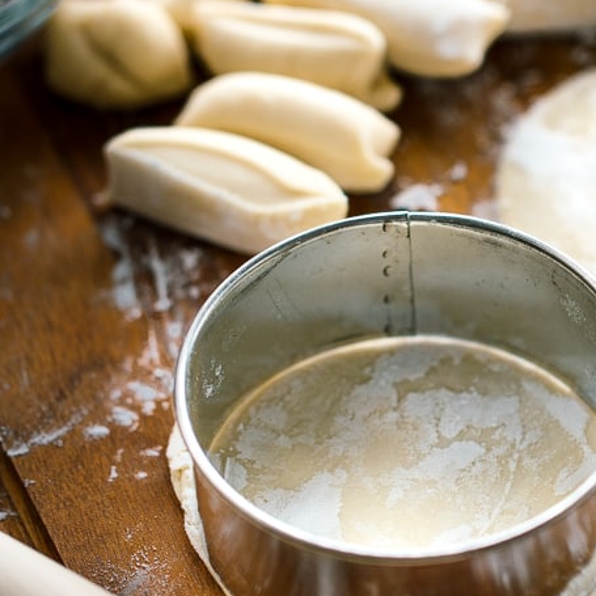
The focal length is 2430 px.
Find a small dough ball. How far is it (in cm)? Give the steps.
Pixel: (115, 51)
Edges: (45, 38), (190, 67)
Size in the image = sqrt((190 - 45)^2 + (67 - 38)^2) = 148 px
Real size ≈ 3.4 cm
Depth = focal length * real size / size in the image = 2430 * 3.4 / 148 = 55.8 cm
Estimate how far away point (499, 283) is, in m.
0.50
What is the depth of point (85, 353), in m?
0.51
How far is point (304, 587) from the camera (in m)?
0.45
